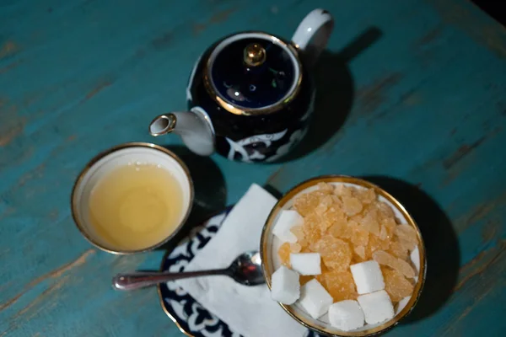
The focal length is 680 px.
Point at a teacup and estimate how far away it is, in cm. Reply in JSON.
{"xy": [131, 198], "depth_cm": 56.8}
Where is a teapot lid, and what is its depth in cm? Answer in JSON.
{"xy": [253, 73], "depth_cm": 51.5}
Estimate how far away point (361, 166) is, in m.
0.60
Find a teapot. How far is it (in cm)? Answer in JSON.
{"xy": [250, 93], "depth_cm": 51.4}
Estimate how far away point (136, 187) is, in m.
0.57
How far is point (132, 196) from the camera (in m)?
0.57
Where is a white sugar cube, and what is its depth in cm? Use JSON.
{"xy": [376, 307], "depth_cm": 48.6}
